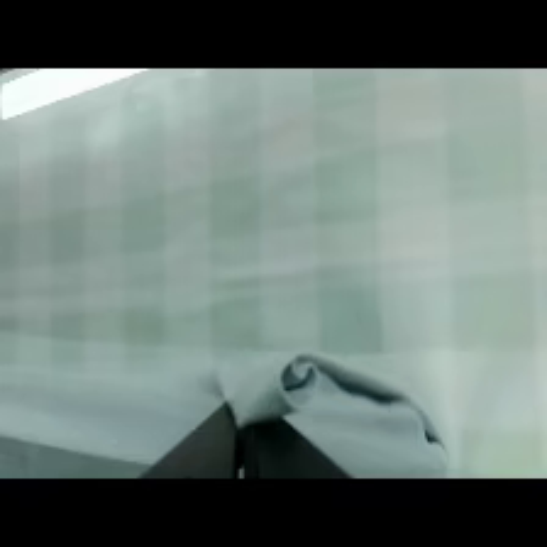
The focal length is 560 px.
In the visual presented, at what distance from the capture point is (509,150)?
0.984ft

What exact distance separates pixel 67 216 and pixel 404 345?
293mm

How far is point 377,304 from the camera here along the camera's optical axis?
1.090 feet

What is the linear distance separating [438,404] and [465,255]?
0.084m

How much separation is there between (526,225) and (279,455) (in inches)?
8.71

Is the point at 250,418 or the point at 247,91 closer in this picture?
the point at 250,418

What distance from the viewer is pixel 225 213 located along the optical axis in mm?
389

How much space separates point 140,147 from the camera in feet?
1.409

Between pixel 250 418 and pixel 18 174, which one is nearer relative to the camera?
pixel 250 418

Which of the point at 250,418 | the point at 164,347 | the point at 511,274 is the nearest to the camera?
the point at 250,418

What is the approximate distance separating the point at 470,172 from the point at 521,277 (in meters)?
0.064

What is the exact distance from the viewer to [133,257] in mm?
429

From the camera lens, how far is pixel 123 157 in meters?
0.438

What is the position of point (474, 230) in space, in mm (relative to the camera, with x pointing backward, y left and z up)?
(-307, -130, 40)

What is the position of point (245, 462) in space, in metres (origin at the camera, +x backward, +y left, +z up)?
(-0.182, -0.003, -0.052)

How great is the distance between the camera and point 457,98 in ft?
1.028

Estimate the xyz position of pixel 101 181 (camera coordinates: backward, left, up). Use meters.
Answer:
(-0.448, 0.109, 0.098)

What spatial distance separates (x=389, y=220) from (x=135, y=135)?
0.694ft

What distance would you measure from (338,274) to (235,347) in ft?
0.285

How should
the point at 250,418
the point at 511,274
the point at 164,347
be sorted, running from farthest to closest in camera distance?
the point at 164,347 > the point at 511,274 > the point at 250,418

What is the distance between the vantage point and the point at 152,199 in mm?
421

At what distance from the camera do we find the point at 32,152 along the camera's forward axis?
489 millimetres

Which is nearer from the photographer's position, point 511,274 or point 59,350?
point 511,274
